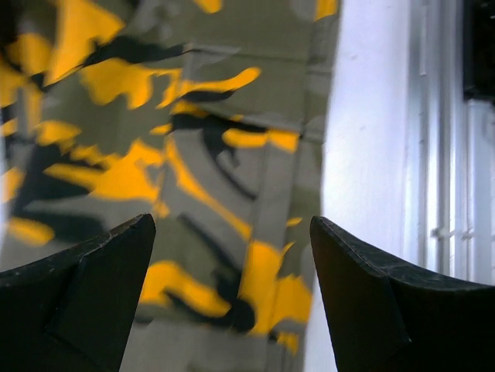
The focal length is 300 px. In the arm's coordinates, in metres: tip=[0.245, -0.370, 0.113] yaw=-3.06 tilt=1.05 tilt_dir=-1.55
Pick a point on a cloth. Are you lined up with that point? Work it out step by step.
Cloth: at (193, 155)
Where the gripper would land, going straight down: (223, 228)
Error right in the picture: about -0.025 m
Error up in the picture: about 0.056 m
Picture right, in the arm's axes = (cos(yaw), sin(yaw)) = (cos(-3.06), sin(-3.06)) = (-0.997, -0.082)
Picture up, in the arm's axes = (-sin(yaw), cos(yaw)) = (0.082, -0.997)
Move = error right * picture right + error up * picture up = -0.025 * (-0.997, -0.082) + 0.056 * (0.082, -0.997) = (0.030, -0.054) m
Target = tip + move = (0.245, -0.370) + (0.030, -0.054) = (0.275, -0.424) m
Distance to move = sqrt(0.030^2 + (-0.054)^2) = 0.062 m
Lined up (within 0.02 m)? 0.062 >= 0.02, so no
